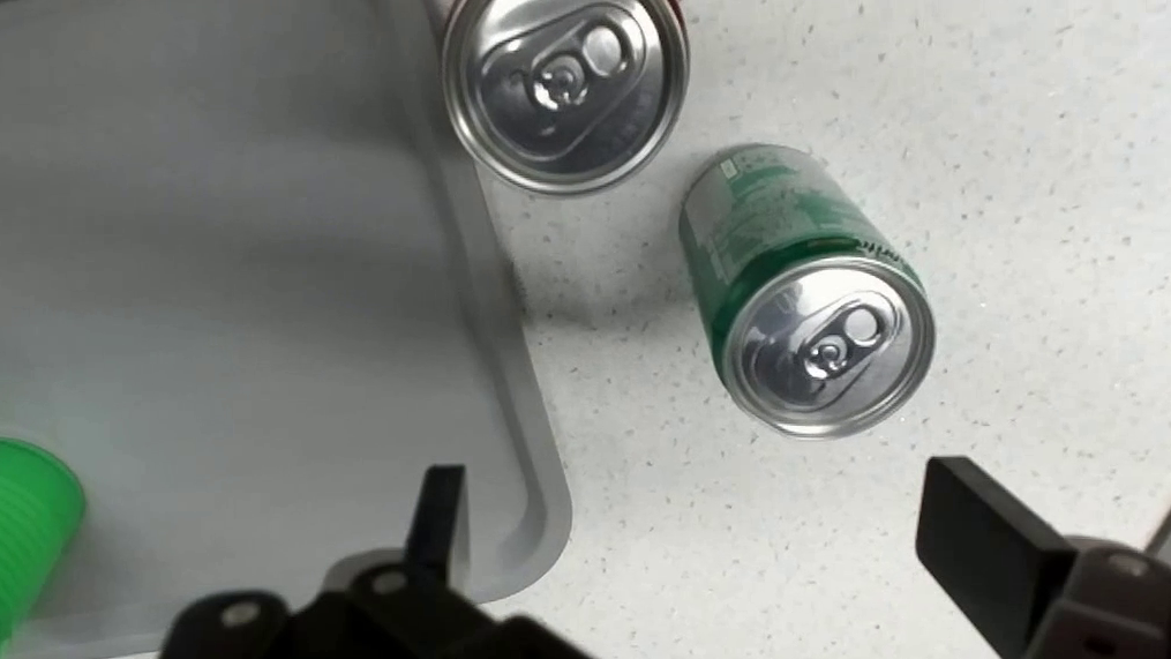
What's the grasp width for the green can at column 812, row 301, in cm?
The green can at column 812, row 301 is roughly 5.4 centimetres across.

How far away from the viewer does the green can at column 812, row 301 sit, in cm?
The depth of the green can at column 812, row 301 is 21.3 centimetres.

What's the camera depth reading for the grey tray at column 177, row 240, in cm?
The grey tray at column 177, row 240 sits 32.1 centimetres from the camera.

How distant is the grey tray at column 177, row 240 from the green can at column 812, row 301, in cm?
The 3D distance between the green can at column 812, row 301 and the grey tray at column 177, row 240 comes to 23.6 centimetres.

